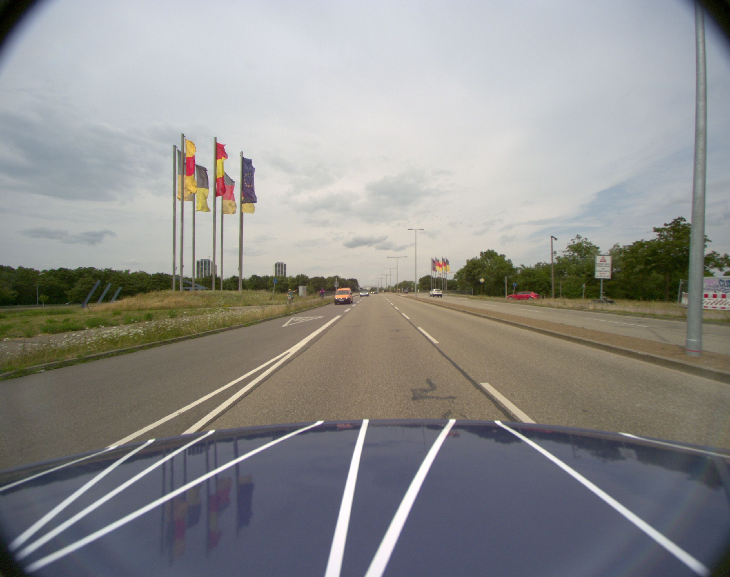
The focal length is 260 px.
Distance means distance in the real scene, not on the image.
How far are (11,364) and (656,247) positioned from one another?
48.4 m

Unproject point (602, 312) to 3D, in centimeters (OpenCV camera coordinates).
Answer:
(1492, 132, 1618)

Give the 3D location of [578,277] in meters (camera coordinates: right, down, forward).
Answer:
(32.83, -2.08, 39.74)

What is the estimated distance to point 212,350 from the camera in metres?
8.05

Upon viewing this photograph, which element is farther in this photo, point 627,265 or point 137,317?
point 627,265

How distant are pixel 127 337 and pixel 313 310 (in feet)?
45.5

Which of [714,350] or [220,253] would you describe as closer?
[714,350]

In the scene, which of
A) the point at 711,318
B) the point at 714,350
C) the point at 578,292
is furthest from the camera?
the point at 578,292

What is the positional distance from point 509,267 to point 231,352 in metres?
52.4

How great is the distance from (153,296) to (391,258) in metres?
54.3

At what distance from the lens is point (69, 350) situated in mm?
6918

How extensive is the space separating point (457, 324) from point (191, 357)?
1003 cm

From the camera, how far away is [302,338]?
30.1ft

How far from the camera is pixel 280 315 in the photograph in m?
16.4

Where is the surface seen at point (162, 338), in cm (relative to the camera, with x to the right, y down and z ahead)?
(-717, 164, 900)

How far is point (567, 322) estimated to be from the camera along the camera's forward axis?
1208cm

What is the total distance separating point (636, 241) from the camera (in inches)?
1298

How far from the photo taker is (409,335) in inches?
361

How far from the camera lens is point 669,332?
9.21 metres

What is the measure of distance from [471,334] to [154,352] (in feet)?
34.6

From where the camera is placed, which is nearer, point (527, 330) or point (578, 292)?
point (527, 330)

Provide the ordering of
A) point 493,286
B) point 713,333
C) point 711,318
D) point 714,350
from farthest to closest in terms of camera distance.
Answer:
point 493,286, point 711,318, point 713,333, point 714,350

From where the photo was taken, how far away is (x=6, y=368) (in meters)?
5.96
